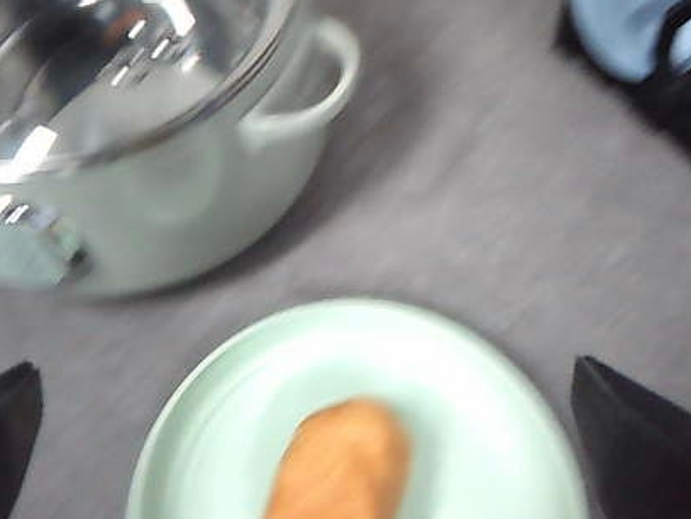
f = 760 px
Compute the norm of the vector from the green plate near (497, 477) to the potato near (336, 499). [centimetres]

8.8 centimetres.

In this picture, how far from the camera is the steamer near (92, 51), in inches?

19.3 inches.

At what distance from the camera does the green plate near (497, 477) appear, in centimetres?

37.4 centimetres.

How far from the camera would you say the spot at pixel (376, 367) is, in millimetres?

402 millimetres.

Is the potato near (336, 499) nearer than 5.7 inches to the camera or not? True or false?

False.

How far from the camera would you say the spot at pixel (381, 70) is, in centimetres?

51.1 centimetres.

